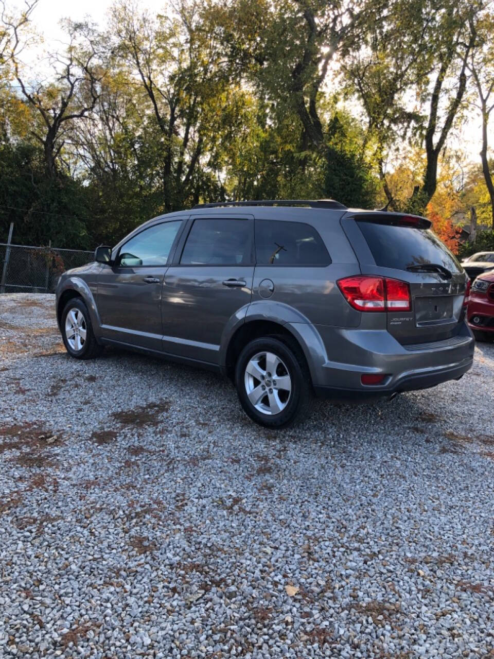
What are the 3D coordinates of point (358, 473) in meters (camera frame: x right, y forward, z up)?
(0.78, 3.38, -1.00)

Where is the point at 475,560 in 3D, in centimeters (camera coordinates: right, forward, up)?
(116, 247, -117)

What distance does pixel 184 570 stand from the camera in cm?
233

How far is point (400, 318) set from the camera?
355cm

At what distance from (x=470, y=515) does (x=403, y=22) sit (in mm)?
20492

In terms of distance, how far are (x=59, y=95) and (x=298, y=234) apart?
96.7ft

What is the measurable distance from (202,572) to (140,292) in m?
3.42

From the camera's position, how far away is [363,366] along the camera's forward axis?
3.49m

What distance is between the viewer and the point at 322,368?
3.65 meters

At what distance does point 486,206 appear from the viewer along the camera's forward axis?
44219mm

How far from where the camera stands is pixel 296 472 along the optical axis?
3373 mm

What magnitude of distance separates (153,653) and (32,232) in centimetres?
2613

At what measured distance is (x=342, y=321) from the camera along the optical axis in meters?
3.54

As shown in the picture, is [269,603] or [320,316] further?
[320,316]

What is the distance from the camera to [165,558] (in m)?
2.41

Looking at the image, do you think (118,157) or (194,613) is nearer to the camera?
(194,613)

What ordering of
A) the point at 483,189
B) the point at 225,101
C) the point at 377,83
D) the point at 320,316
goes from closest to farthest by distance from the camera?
the point at 320,316 → the point at 377,83 → the point at 225,101 → the point at 483,189

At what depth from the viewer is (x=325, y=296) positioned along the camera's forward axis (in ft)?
11.9

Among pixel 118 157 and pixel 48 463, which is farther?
pixel 118 157

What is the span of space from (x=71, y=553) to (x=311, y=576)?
1189 mm

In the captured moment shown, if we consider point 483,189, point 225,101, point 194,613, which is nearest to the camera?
point 194,613

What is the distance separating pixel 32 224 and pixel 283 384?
24.4m

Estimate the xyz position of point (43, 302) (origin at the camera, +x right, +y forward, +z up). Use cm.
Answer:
(-517, 1238, 69)
